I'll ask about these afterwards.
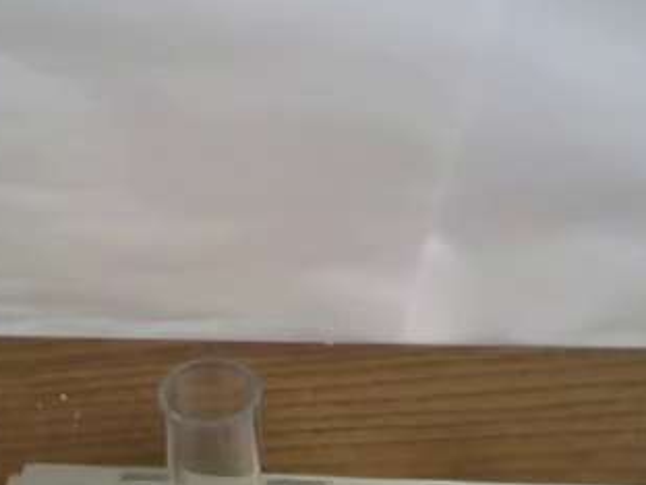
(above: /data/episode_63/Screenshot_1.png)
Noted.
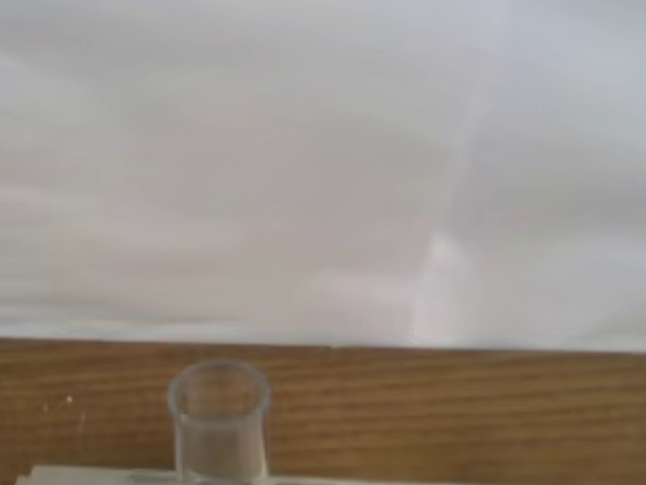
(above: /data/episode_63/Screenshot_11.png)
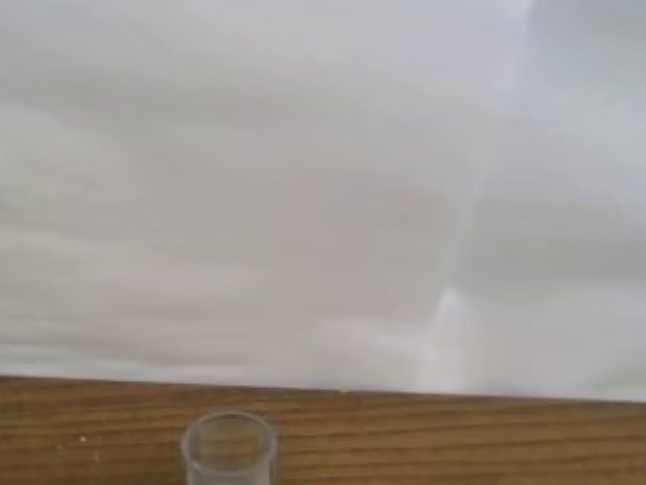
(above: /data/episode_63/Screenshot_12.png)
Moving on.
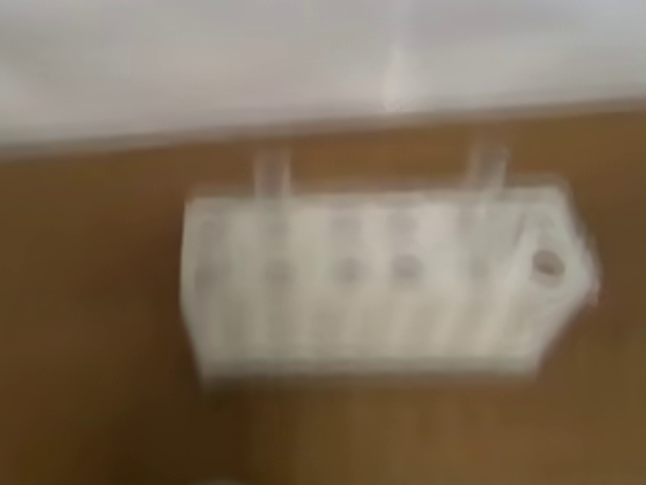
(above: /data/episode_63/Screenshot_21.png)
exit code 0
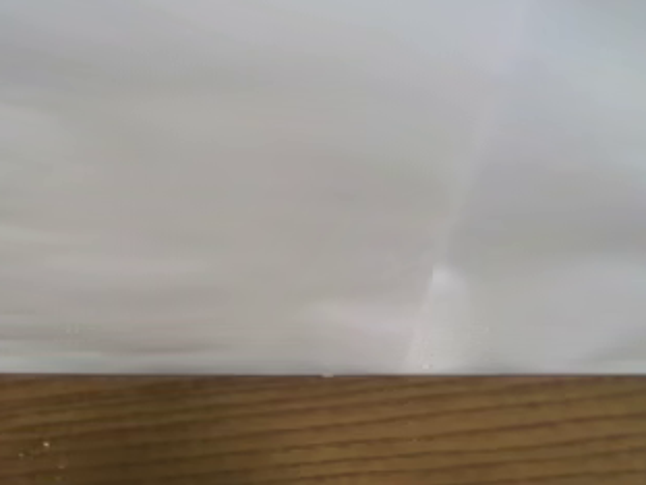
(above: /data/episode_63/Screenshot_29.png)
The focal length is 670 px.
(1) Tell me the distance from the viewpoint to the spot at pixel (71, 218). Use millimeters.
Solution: Approx. 239 mm
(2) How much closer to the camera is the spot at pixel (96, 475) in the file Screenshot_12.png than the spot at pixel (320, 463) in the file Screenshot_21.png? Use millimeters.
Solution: 83 mm
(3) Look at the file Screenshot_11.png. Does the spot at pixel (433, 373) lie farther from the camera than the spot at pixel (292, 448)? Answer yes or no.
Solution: Yes
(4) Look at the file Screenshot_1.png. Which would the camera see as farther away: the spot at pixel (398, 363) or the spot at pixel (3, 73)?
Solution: The spot at pixel (398, 363)
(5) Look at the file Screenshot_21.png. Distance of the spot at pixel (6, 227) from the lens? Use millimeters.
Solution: Approx. 414 mm
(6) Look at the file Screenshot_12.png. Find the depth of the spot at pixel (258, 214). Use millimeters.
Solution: Approx. 275 mm
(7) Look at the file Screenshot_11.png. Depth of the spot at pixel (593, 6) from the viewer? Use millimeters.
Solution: Approx. 250 mm
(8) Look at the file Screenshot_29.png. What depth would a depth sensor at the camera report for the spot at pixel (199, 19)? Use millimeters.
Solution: Approx. 206 mm
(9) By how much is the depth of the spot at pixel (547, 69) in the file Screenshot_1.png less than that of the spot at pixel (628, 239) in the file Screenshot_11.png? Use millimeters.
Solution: 44 mm
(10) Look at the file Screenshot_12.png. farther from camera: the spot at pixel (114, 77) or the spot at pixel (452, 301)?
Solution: The spot at pixel (452, 301)
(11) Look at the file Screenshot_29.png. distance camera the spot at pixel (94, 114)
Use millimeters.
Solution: Approx. 218 mm
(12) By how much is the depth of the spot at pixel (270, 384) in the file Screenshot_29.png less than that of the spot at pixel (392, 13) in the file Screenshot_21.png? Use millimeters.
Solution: 135 mm
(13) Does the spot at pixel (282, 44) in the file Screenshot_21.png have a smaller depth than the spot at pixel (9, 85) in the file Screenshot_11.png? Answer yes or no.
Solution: No
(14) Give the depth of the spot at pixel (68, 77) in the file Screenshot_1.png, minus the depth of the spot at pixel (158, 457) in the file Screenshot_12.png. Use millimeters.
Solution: -36 mm
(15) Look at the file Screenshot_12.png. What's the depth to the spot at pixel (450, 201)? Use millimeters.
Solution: Approx. 280 mm
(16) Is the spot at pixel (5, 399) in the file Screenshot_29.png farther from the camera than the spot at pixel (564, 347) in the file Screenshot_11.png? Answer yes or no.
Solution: No
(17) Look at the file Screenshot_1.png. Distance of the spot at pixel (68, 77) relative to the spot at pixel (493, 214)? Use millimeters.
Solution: Approx. 177 mm
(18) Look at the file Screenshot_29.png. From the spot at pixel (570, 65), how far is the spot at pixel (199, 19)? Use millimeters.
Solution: Approx. 120 mm
